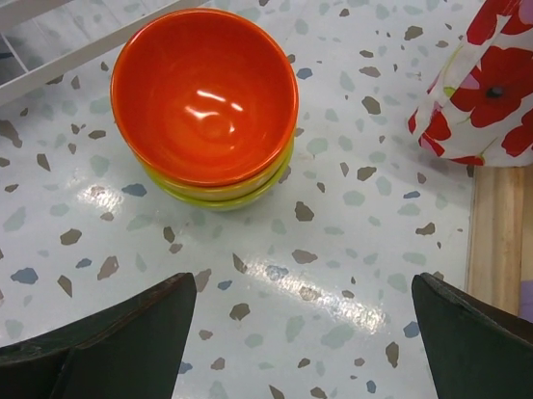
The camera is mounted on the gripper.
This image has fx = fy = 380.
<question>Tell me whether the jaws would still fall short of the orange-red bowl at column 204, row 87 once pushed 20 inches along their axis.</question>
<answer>no</answer>
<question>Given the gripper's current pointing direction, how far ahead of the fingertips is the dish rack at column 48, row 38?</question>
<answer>10.6 inches</answer>
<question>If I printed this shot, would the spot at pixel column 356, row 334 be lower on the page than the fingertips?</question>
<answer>yes</answer>
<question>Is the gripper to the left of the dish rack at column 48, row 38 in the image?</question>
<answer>no</answer>
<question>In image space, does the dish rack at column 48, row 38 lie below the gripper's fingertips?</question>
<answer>no</answer>
